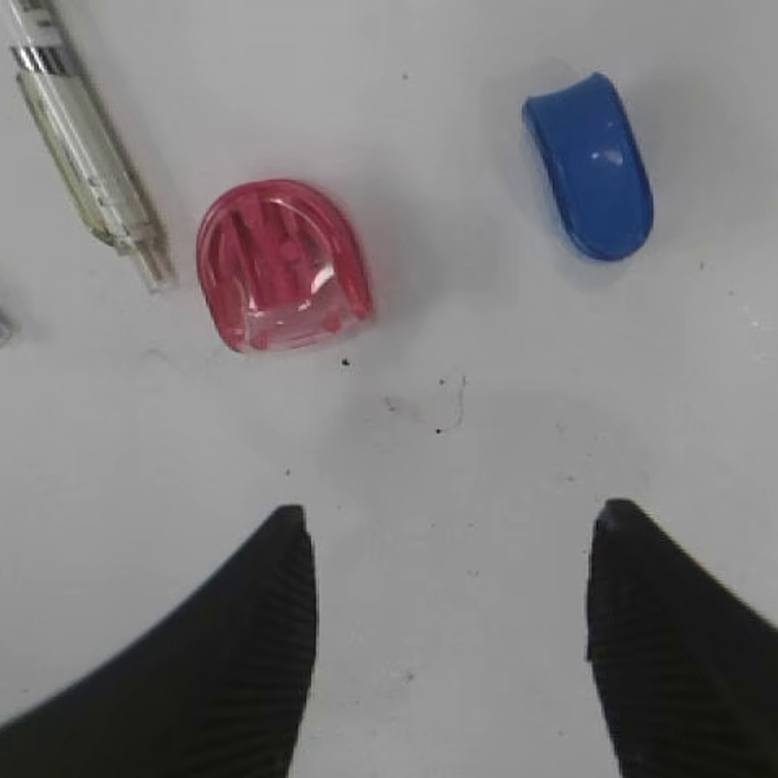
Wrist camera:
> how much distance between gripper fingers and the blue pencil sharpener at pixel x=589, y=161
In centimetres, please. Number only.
8.2
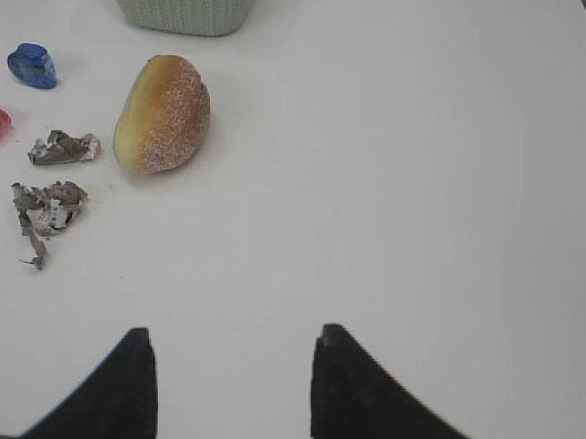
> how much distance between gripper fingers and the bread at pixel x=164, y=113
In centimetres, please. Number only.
30.7
